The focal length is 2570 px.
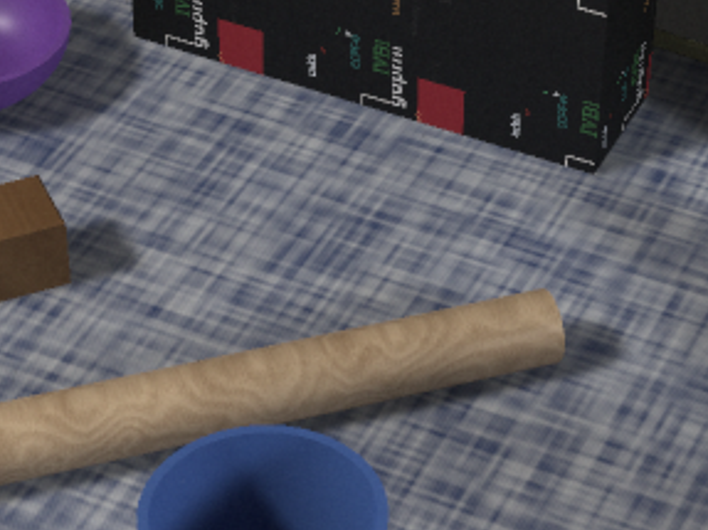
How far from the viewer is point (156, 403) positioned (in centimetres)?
79.4

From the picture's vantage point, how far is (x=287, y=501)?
2.356ft

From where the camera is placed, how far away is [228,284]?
87.3cm

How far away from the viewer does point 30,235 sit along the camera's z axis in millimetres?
851
